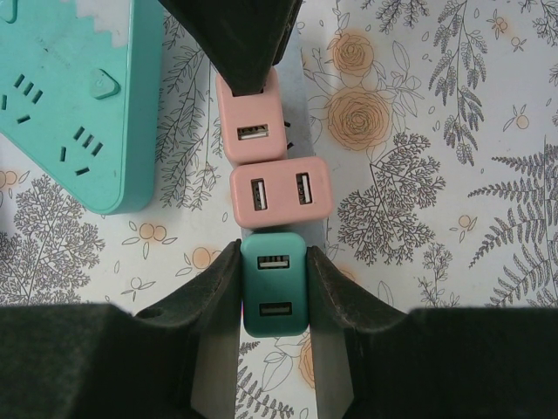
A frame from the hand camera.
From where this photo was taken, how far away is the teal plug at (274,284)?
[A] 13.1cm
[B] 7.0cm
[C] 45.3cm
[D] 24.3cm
A
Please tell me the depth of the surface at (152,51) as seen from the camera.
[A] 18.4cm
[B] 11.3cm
A
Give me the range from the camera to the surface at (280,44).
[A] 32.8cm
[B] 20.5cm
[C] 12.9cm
C
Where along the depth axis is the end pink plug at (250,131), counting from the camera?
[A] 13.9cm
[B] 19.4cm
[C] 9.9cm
A
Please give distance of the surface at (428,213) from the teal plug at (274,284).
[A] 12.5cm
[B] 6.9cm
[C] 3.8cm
A
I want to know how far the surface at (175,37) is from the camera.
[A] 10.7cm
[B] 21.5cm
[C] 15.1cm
B
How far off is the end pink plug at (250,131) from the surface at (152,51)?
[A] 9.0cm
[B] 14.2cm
A
